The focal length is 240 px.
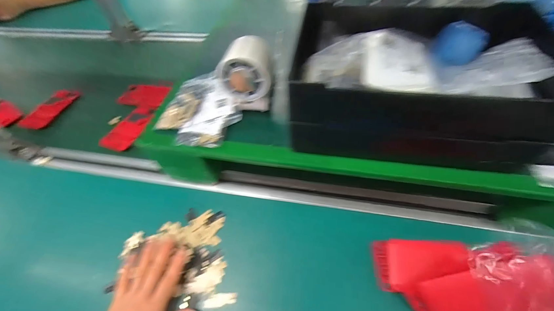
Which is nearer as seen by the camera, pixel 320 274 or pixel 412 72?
pixel 412 72

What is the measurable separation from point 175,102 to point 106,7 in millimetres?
507

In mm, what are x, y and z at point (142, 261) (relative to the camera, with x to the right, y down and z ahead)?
(-181, 144, 325)

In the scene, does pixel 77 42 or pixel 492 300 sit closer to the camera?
pixel 492 300

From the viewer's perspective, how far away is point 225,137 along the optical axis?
328mm

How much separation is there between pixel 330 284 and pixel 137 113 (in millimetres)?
561

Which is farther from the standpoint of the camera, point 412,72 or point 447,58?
point 447,58

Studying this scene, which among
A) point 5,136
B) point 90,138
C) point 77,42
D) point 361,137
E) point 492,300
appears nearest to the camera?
point 492,300

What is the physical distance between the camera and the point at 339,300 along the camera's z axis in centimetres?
51.8

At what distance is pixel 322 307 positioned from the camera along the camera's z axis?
52.5 centimetres

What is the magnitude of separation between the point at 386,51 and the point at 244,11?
0.40 metres

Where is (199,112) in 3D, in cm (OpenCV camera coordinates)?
(-11.1, -6.2, 34.4)

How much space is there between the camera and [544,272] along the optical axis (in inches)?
8.41

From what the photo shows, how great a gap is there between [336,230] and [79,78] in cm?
114.1

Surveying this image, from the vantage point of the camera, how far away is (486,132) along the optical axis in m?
0.26

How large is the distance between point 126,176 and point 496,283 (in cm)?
77.1

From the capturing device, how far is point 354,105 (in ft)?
1.09

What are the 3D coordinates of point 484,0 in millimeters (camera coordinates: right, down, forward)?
(238, -177, 275)

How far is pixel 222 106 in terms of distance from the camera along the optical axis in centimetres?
33.5

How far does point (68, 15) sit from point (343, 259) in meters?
1.46

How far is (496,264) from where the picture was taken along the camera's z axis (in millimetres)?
241

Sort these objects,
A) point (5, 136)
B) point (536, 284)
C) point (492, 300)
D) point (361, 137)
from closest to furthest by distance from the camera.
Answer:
1. point (536, 284)
2. point (492, 300)
3. point (361, 137)
4. point (5, 136)

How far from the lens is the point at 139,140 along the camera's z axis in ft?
1.16
